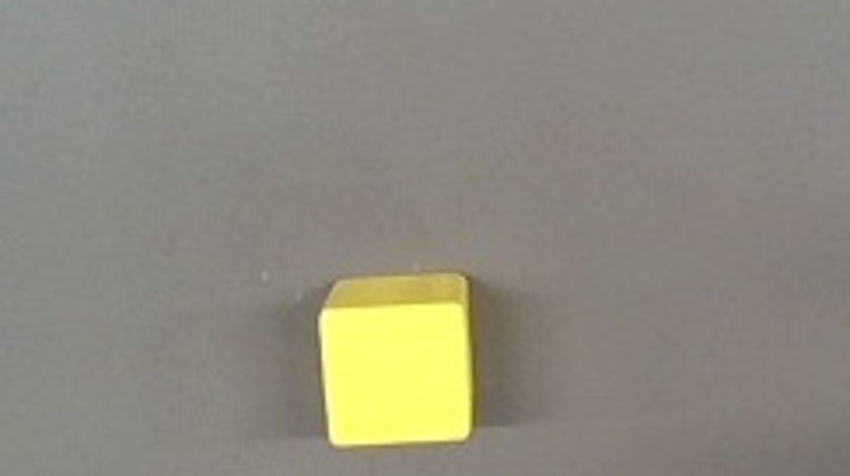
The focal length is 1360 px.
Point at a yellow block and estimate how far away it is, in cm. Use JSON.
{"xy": [393, 358], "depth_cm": 46.3}
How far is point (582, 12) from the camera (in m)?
0.486
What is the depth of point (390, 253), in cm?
50.6
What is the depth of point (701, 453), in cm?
52.6
